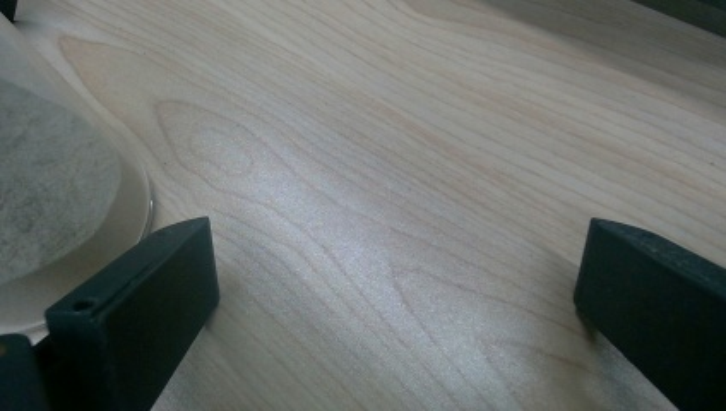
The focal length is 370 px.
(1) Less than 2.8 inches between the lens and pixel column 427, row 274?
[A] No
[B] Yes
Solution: A
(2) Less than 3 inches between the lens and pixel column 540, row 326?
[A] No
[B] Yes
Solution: A
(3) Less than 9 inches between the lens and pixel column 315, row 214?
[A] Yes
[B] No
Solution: A
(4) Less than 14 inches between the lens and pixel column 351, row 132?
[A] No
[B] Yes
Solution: B
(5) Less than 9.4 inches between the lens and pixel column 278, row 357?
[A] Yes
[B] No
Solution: A
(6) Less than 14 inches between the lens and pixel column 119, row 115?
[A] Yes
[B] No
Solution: A
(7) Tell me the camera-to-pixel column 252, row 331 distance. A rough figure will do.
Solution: 5 inches
